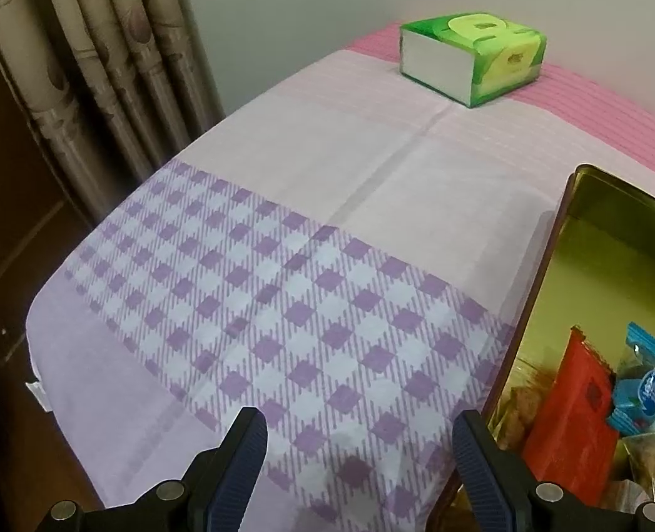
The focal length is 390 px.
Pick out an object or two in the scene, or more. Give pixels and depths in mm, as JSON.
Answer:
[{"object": "red packet", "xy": [571, 429], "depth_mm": 122}, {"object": "checked cloth", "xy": [256, 329], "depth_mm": 206}, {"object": "green tissue box", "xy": [472, 58], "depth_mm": 283}]

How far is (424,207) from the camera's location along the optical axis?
245 millimetres

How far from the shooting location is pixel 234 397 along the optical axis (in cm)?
18.5

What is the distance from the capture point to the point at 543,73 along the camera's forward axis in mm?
366

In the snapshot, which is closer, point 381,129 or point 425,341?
point 425,341

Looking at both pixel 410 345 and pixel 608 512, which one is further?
pixel 410 345

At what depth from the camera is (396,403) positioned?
17.2 centimetres

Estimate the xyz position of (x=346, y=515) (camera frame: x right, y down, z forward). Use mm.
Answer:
(7, 109, 144)

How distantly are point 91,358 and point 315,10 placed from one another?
0.615m

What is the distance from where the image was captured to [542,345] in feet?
0.585

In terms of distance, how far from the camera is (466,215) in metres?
0.238

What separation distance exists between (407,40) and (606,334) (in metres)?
0.313

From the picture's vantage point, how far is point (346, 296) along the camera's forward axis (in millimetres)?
211

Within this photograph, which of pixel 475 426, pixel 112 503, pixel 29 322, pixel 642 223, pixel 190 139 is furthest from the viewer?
pixel 190 139

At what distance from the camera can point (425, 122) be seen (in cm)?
30.6

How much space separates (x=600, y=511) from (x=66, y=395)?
0.890 ft

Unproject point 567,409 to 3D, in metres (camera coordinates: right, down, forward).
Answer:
(0.097, 0.056, 0.127)

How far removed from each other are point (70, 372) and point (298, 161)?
22.3 cm
